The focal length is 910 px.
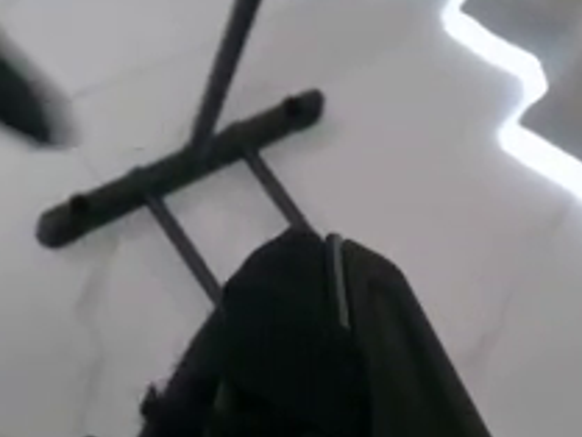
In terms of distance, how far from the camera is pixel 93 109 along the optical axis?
111.5cm

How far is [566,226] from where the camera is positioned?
1216 mm

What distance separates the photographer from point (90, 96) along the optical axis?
1123 millimetres

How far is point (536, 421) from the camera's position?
3.637 feet

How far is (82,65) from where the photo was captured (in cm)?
113.5

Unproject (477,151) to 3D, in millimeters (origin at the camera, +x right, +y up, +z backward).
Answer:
(249, 89, -1242)

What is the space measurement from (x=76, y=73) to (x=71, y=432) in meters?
0.448

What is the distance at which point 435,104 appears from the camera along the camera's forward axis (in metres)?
1.261

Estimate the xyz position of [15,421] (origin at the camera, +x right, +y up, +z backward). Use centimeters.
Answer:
(-29.4, -21.6, -93.9)

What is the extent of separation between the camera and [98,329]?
3.307ft

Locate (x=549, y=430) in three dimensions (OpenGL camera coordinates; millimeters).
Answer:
(316, -259, -1107)

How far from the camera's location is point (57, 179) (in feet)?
3.505

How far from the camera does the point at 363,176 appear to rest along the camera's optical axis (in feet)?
3.914

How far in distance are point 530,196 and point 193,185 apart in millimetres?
452
